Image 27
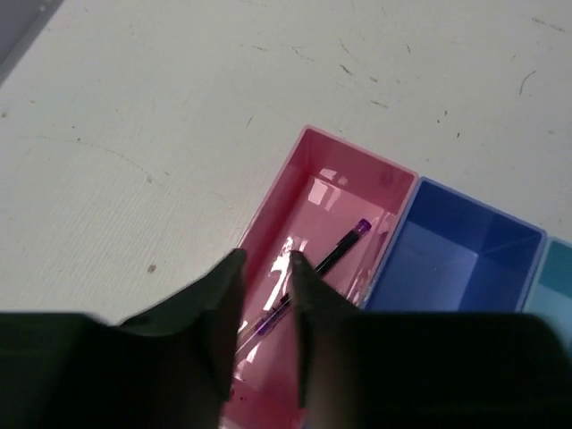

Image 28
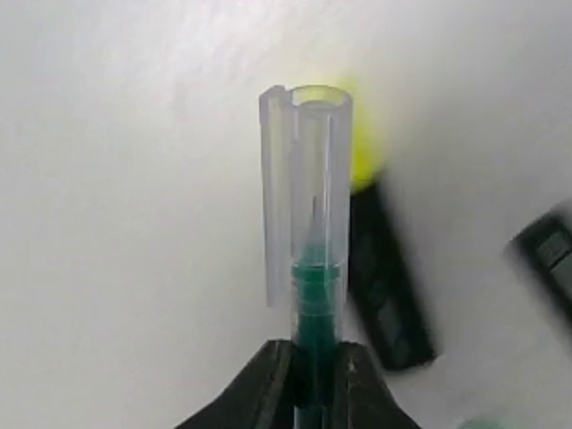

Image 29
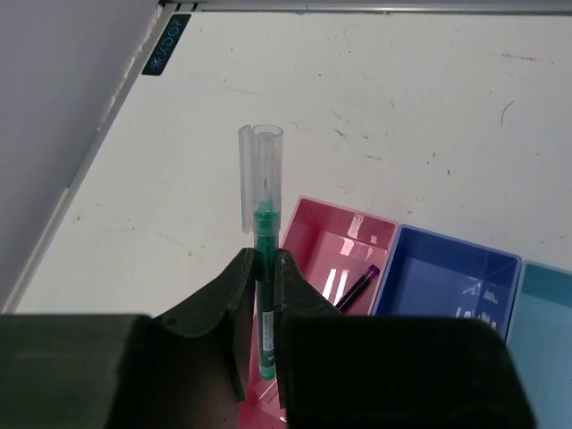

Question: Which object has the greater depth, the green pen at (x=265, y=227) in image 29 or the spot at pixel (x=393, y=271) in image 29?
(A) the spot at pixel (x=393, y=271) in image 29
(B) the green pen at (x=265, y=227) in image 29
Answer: (A) the spot at pixel (x=393, y=271) in image 29

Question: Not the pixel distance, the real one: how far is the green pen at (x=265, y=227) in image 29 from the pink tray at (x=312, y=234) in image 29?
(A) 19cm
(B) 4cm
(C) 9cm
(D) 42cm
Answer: (A) 19cm

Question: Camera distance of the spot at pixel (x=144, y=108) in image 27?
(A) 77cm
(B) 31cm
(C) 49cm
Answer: (B) 31cm

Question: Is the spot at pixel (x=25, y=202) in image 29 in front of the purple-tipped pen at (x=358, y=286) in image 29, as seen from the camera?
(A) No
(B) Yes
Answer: (A) No

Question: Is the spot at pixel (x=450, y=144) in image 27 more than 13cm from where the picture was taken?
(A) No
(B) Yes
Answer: (B) Yes

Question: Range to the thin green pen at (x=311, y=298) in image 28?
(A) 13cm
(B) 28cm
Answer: (A) 13cm

